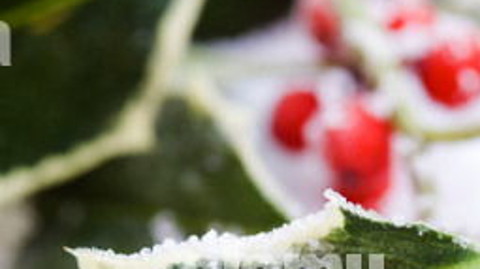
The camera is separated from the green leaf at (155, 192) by 19cm.
